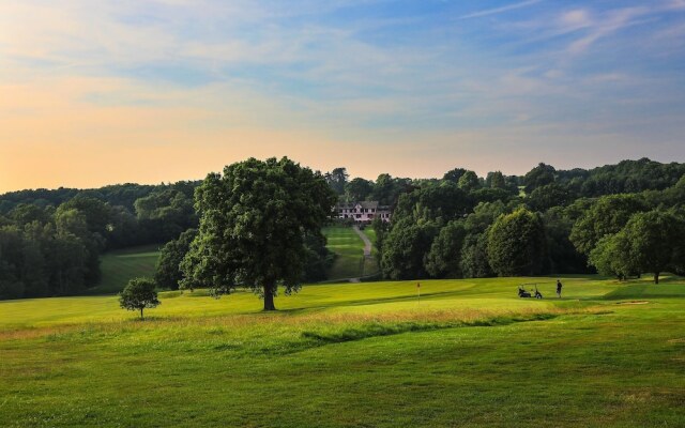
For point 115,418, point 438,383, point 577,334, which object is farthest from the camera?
point 577,334

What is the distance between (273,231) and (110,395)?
34.9 m

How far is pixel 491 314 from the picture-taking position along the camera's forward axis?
122 ft

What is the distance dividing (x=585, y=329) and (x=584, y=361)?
8.45 metres

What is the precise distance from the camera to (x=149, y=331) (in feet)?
116

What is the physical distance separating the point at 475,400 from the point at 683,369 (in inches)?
320

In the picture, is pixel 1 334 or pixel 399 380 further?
pixel 1 334

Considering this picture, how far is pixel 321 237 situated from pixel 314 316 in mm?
16695

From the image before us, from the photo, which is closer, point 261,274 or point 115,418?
point 115,418

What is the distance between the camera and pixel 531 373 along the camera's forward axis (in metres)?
20.4

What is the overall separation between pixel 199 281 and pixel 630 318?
35.1 meters

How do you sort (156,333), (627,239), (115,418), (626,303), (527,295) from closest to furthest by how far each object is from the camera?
(115,418) → (156,333) → (626,303) → (527,295) → (627,239)

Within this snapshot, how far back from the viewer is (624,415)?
15148 mm

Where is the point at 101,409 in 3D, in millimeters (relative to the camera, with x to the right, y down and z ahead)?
(-6513, 5271, 16688)

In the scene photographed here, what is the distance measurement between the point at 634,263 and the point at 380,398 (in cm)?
6062

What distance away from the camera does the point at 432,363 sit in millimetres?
22672

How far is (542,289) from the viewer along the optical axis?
6103cm

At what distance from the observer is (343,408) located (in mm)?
16406

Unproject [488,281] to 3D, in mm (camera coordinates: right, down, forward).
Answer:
(18310, 8518, 77500)

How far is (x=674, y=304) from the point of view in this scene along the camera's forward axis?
40656mm

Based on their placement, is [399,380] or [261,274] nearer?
[399,380]

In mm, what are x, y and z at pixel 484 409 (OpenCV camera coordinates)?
(3677, 5064, 16031)

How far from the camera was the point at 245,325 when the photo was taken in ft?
117
